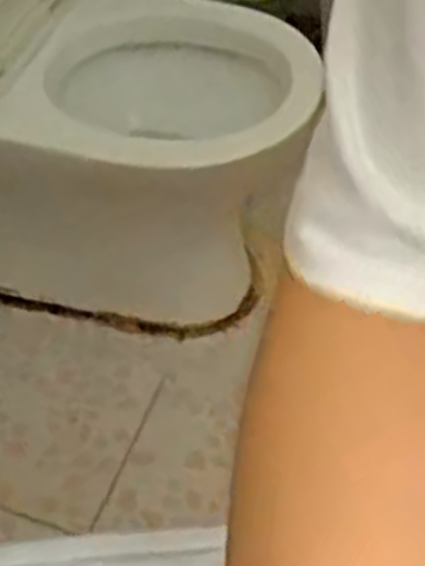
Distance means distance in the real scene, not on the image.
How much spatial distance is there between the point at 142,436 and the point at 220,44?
545 millimetres

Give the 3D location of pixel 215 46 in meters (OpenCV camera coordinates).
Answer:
(0.004, -0.329, 1.360)

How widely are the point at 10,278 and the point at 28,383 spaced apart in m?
0.252

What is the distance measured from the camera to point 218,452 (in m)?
1.306

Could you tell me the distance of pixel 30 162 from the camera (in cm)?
129.0

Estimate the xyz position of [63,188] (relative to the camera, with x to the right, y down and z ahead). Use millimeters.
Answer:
(-204, -130, 1341)

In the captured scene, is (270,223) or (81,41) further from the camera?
(270,223)

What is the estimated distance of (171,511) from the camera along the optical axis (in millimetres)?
1189

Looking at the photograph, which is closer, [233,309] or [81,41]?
[81,41]

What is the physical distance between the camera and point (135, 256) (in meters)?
1.470

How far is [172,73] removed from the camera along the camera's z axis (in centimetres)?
135.3

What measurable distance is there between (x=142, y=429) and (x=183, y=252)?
0.948ft

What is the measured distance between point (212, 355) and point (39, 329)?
0.852 ft

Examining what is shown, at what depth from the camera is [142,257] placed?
147.6 centimetres

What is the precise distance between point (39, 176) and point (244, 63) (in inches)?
12.75

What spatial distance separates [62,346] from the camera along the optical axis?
55.21 inches

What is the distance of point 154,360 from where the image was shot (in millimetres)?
1417

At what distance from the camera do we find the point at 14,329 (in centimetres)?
145.0

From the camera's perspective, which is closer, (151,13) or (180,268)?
(151,13)

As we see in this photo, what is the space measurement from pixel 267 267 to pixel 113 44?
1.312 feet

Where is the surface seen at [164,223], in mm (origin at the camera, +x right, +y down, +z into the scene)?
(-70, -87, 1431)
